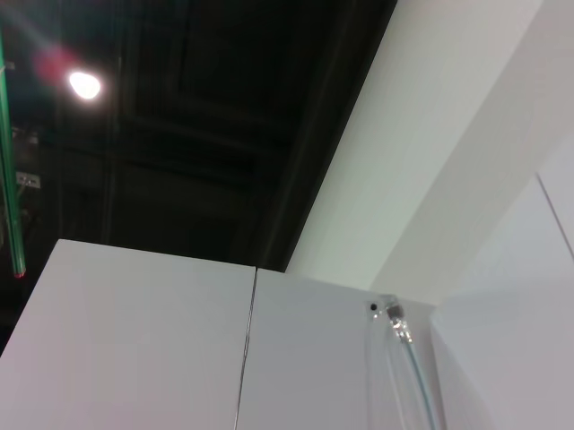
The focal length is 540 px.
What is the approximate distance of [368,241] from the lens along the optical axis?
2.25m

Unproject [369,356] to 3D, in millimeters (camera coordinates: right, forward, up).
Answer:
(141, 997, -258)

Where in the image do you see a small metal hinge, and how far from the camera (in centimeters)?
[399,336], 103.0 centimeters

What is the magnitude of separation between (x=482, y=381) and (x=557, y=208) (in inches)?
11.56

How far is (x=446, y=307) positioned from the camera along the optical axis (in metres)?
1.02

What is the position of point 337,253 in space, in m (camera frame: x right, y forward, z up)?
(0.228, 2.765, -0.193)

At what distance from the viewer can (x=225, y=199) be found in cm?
395.1

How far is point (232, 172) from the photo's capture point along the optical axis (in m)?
3.78

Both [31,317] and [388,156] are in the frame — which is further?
[388,156]

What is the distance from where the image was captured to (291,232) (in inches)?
154.90

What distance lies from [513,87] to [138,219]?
3376 millimetres

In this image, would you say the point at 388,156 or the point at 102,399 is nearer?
the point at 102,399

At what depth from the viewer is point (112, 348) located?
2.969 feet

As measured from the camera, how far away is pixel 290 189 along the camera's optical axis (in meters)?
3.64

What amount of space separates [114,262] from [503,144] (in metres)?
0.90

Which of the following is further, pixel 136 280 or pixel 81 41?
pixel 81 41

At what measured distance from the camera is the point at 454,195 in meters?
1.49

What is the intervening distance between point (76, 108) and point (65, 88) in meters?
0.15
